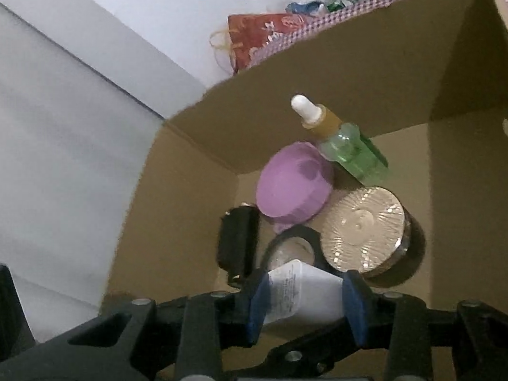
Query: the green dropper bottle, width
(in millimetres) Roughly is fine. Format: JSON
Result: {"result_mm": 32}
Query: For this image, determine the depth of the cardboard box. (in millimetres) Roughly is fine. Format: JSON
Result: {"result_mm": 242}
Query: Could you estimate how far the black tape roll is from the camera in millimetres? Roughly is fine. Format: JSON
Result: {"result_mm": 301}
